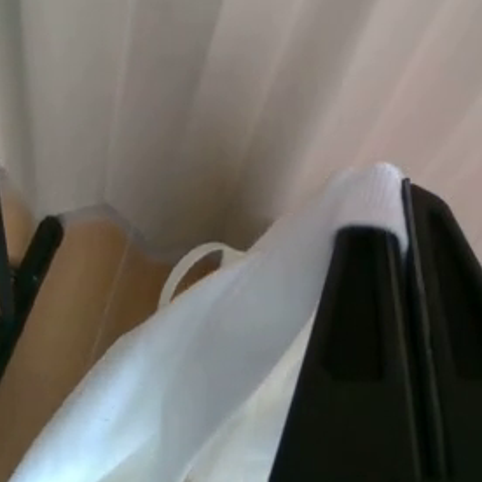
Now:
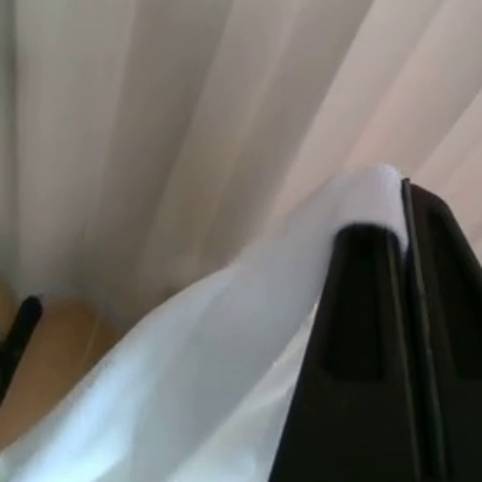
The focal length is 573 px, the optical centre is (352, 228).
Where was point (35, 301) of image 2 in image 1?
[54, 222]
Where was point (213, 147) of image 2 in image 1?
out of view
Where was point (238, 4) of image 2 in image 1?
out of view
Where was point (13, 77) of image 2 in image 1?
out of view
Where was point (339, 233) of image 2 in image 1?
on the gripper
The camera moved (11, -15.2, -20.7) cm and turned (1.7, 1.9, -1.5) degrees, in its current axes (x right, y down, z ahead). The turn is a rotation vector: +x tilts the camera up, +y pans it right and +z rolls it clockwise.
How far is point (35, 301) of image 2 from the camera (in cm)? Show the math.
In image 1: (54, 222)
Lens distortion: small
Corrected for the turn = (54, 222) rotated by (-1.7, -1.9, 1.5) degrees = (29, 231)
Disparity in y = 231 - 301 = -70 px
Pixels from centre = 231 - 228 = 3 px
Depth = (focal length * move down - pixels from centre * move ahead) / disparity = (573 * (-15.2) - 3 * (-20.7)) / (-70) = (-8709.6 - (-62.1)) / (-70) = -8647.5 / (-70) = 123.5 cm
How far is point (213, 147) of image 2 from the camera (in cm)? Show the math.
In image 1: out of view, so can't triangulate
Estimated depth ~ 86.5 cm
